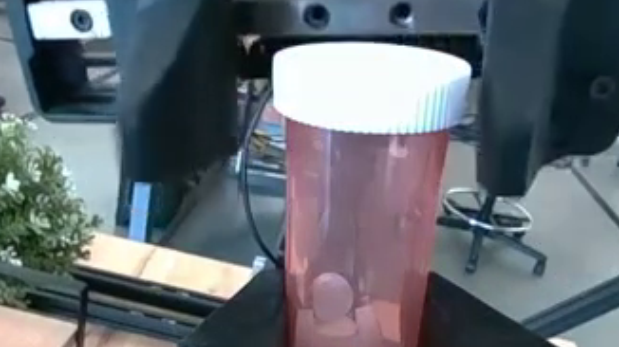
[request] Depth estimate for the pink medicine bottle near column 352, row 245, please. Give it in mm.
[reply] Around 87 mm.
[request] What's the distance from my viewpoint to pixel column 71, row 336 (mm)?
[reply] Looks like 407 mm.
[request] How far away does pixel column 190, row 268 sit from the point where this was shot (mm)?
[reply] Around 773 mm.
[request] From this vantage point, how far off is pixel column 595, row 173 (mm)?
[reply] That's 4528 mm.
[request] How far apart, point to point, are the pink medicine bottle near column 352, row 245 and pixel column 477, row 217 (mm)?
[reply] It's about 3113 mm.
[request] distance from camera to pixel column 477, row 217 (mm)?
[reply] The camera is 3079 mm from pixel column 477, row 217.
[request] distance camera pixel column 498, row 54
Give it in mm.
[reply] Its depth is about 113 mm.
[request] distance camera pixel column 411, row 264
Give it in mm.
[reply] Roughly 89 mm from the viewpoint.
